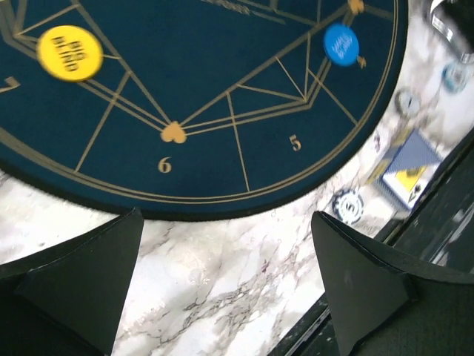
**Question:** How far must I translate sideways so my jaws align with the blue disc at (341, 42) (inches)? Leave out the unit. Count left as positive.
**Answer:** -5.3

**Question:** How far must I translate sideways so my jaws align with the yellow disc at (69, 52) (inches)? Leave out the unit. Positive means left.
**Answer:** 5.9

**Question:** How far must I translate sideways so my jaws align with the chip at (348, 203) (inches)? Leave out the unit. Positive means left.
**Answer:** -5.5

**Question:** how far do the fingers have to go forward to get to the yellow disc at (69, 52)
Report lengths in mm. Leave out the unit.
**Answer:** 179

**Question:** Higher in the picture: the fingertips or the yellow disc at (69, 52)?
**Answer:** the yellow disc at (69, 52)

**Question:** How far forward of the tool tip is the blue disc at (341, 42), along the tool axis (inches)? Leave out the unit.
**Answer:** 11.0

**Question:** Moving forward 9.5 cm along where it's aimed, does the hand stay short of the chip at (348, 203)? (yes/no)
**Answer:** yes

